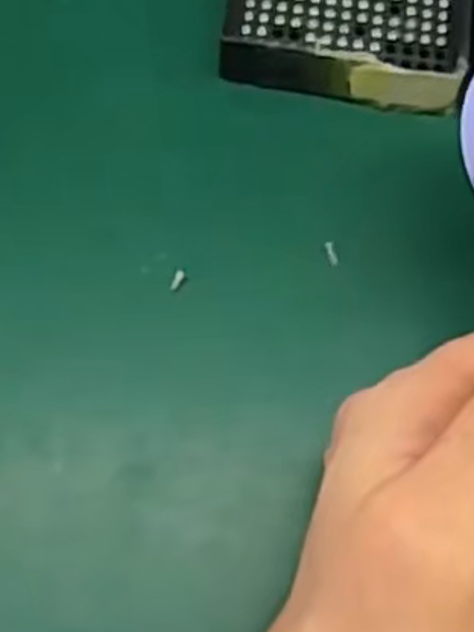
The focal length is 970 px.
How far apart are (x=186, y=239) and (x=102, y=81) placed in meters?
0.074

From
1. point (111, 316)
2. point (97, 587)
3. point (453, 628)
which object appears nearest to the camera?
point (453, 628)

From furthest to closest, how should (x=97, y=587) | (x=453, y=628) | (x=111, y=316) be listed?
(x=111, y=316) > (x=97, y=587) > (x=453, y=628)

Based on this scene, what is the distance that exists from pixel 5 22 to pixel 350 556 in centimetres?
25.2

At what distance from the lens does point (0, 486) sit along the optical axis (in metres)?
0.305

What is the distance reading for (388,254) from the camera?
0.333m

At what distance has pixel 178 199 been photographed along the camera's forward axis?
13.48 inches

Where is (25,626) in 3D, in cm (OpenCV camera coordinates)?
(-6.2, 9.1, 29.0)

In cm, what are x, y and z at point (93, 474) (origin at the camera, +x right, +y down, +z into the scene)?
(-4.5, 5.0, 30.7)

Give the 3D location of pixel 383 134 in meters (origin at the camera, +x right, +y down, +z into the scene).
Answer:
(0.052, -0.065, 0.346)

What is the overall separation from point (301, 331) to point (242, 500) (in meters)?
0.060

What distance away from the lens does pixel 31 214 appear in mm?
341

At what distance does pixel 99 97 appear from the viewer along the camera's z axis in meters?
0.360

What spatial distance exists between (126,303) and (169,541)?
80 mm

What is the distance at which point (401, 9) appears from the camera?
35.8 centimetres

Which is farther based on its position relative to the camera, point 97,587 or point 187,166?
point 187,166

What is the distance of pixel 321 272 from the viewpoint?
0.333 meters

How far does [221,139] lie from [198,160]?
0.012 metres

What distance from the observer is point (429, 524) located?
0.208m

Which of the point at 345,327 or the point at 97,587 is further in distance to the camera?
the point at 345,327

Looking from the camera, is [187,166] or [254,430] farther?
[187,166]

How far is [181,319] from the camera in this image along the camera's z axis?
327 mm

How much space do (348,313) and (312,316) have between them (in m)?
0.012
